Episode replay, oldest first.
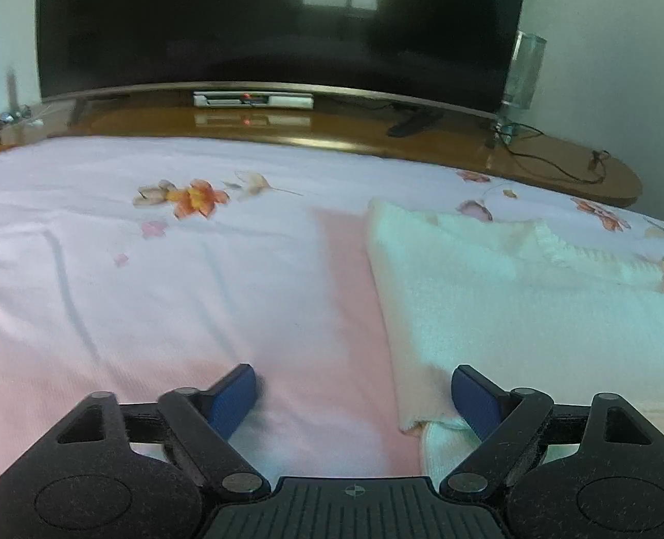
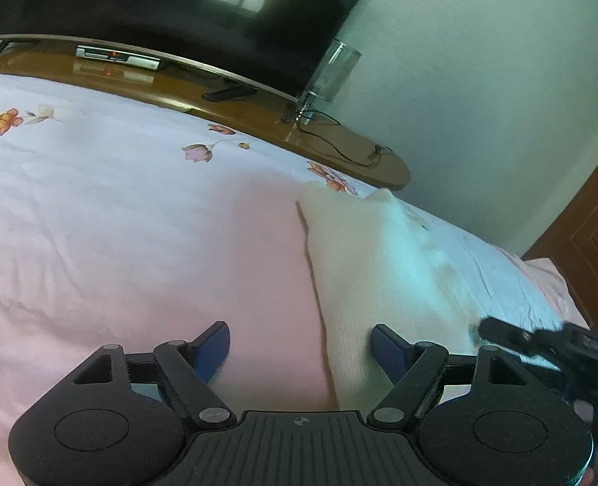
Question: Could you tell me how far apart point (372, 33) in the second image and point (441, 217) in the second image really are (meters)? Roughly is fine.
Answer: Close to 0.91 m.

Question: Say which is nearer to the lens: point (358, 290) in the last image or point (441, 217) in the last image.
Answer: point (358, 290) in the last image

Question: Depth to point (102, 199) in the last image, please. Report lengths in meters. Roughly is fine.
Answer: Estimated at 0.17 m.

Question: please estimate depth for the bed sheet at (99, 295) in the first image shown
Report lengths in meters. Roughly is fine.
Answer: About 0.18 m from the camera.

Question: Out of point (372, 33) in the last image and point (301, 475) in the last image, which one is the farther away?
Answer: Farther: point (372, 33) in the last image

